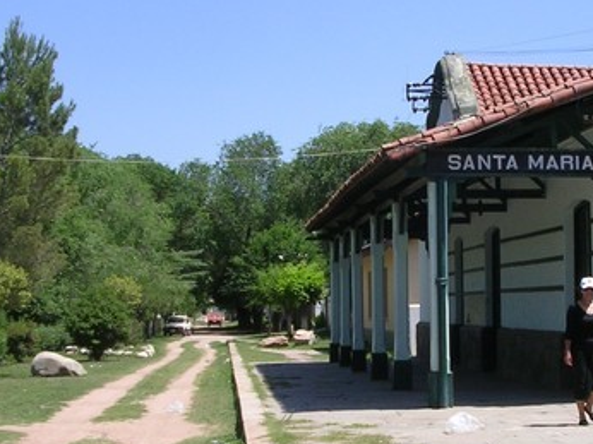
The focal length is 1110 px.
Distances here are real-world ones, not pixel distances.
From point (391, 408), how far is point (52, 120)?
33.9m

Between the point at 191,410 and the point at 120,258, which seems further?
the point at 120,258

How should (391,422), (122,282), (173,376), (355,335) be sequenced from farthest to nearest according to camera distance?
(122,282) → (173,376) → (355,335) → (391,422)

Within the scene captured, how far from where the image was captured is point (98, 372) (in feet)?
110

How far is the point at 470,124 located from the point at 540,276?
200 inches

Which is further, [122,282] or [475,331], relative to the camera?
[122,282]

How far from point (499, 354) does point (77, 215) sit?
36730 mm

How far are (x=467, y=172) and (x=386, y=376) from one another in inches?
317

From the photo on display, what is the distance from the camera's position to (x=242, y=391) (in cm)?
2006

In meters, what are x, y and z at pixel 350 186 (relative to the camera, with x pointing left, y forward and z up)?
(-0.91, 18.54, 0.60)

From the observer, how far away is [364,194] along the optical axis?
20.1 meters

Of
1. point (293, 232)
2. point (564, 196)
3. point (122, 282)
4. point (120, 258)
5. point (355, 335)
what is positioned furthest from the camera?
point (293, 232)

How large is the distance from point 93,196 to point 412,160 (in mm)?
51859

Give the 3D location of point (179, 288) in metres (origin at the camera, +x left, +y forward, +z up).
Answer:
(7.00, 67.53, -4.04)

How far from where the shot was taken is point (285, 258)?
3019 inches

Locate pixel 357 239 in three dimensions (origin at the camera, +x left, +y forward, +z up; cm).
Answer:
(-138, 2502, -39)

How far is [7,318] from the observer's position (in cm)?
4146

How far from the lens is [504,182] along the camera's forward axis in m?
19.8

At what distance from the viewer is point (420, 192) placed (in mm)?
18788

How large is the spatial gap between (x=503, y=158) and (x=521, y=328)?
6.20m

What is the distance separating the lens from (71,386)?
26887 mm

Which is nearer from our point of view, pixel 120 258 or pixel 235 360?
pixel 235 360

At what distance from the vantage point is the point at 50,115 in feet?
152
